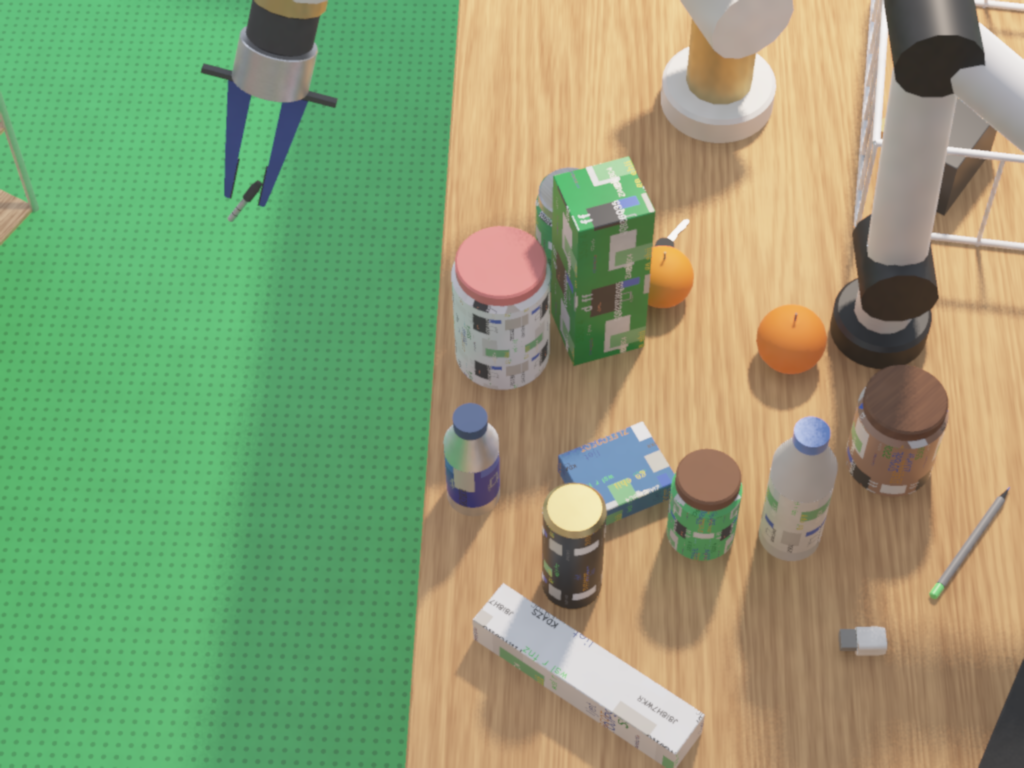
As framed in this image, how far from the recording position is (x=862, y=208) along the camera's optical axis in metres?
1.895

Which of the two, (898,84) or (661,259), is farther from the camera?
(661,259)

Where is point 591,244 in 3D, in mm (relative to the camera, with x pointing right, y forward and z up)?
(70, 1688, 122)

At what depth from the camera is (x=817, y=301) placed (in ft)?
6.160

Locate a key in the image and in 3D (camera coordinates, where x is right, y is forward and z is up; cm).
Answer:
(672, 237), at (16.0, 192.1, 14.6)

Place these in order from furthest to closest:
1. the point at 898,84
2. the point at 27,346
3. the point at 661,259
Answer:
1. the point at 27,346
2. the point at 661,259
3. the point at 898,84

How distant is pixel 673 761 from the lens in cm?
158.7

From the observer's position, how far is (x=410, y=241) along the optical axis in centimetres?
284.4

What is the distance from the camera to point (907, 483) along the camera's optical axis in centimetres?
172.9

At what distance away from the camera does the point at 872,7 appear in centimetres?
209.1

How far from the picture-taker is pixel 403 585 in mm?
2522

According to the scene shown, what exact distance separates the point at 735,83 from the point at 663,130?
0.309 ft

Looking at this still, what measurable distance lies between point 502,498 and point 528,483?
29mm

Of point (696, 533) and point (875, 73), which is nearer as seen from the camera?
point (696, 533)

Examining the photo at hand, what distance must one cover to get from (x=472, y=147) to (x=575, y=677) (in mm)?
626

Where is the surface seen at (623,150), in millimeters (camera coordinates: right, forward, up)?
(115, 1988, 241)

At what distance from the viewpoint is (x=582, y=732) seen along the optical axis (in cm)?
162.5

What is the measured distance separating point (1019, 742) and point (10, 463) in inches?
59.86
